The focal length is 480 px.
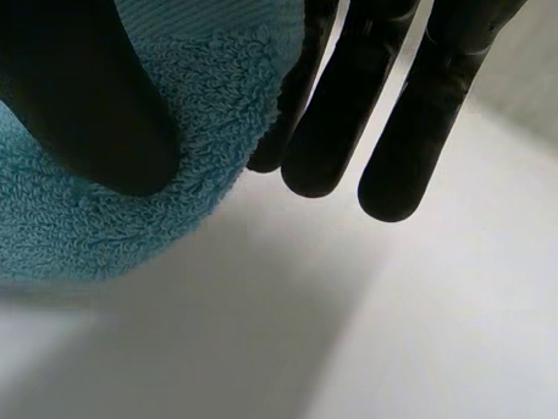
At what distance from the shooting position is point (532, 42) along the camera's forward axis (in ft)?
1.793

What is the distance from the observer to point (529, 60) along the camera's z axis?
55.4 centimetres

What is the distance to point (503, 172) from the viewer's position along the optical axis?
17.49 inches

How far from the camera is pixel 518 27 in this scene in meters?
0.548

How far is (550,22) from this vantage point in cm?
53.4

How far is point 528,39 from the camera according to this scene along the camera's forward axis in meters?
0.548

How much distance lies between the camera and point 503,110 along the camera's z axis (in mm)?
584

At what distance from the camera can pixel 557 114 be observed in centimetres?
56.1

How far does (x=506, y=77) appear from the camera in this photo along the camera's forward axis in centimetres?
57.1
